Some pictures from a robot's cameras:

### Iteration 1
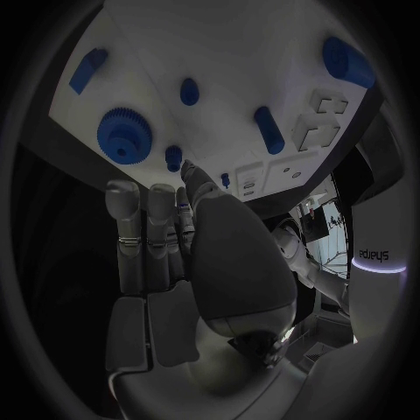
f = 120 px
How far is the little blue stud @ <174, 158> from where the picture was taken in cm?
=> 13.3 centimeters

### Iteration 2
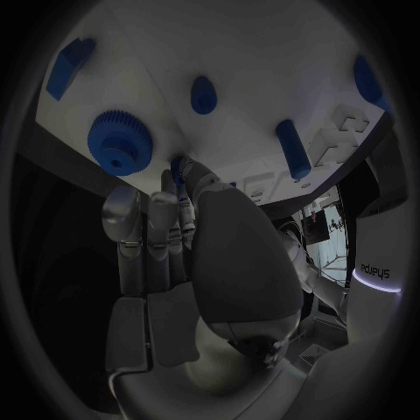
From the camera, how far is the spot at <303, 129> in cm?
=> 7.7 centimeters
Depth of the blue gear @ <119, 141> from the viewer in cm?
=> 7.0 centimeters

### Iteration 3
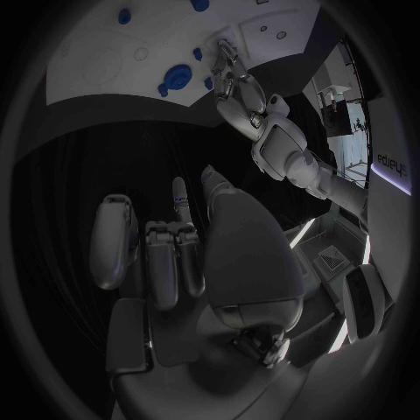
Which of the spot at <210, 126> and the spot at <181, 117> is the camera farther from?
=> the spot at <210, 126>
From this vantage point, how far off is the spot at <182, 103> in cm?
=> 31.8 centimeters
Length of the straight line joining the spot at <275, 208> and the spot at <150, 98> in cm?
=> 118.6 centimeters
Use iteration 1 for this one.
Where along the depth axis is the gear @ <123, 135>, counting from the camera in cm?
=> 8.6 centimeters
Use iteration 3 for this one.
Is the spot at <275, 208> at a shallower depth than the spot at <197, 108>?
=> no
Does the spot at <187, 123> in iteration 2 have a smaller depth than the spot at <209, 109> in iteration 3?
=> yes
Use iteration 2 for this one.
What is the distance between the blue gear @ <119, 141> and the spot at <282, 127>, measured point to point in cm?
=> 12.9 centimeters
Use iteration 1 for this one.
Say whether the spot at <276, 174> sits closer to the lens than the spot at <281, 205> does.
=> yes
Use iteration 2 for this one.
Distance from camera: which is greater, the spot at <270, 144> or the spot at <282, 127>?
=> the spot at <270, 144>
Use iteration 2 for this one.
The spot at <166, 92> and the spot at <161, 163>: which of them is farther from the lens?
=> the spot at <161, 163>
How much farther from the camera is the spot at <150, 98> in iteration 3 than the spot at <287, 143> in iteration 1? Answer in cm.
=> 6.9 centimeters
